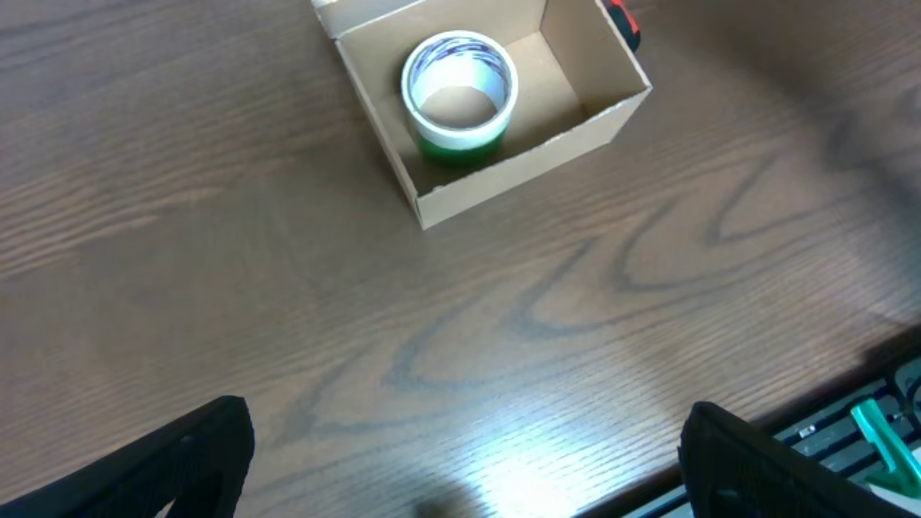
Input: Which way — right or left — should the gripper move to back off from the box near 583,84?
1. left
2. right
Output: 1.
Input: Is the white tape roll near 458,58 outside the sphere of radius 170mm centered on the gripper fingertips?
1. No
2. Yes
Output: 2.
